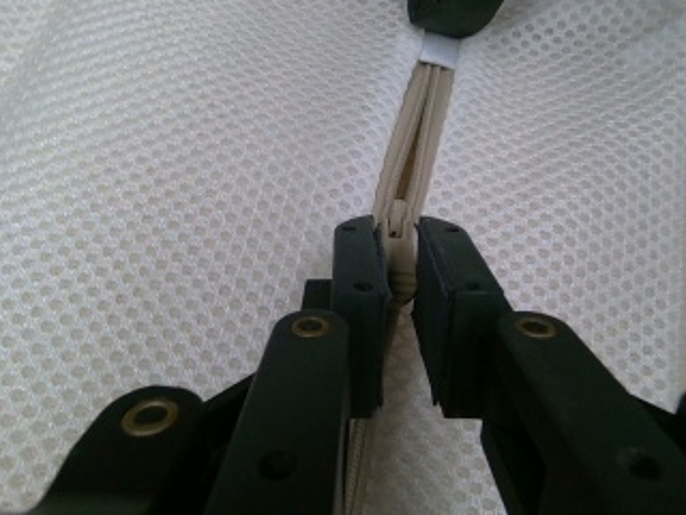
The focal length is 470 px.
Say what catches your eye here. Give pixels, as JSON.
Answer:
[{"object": "white mesh bag", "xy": [157, 183]}]

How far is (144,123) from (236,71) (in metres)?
0.031

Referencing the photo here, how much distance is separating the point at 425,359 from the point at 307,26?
0.378 ft

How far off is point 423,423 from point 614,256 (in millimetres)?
72

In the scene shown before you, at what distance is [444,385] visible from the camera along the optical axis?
0.079 m

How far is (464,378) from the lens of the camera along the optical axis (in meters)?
0.077

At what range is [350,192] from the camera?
0.123 metres

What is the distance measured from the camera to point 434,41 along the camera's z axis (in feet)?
0.491

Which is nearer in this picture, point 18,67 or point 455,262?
point 455,262

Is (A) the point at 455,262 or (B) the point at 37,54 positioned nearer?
(A) the point at 455,262

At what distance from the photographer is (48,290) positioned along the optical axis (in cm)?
11.7

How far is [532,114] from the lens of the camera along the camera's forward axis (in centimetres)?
14.2

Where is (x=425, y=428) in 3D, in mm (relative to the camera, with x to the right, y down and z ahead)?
(20, 40, 109)

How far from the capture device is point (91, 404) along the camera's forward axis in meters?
0.109

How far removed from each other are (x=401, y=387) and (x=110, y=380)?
67 millimetres

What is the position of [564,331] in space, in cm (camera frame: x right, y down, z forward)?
(3.3, 1.1, 6.8)

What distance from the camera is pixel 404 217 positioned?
0.384ft

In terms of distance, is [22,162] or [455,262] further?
[22,162]
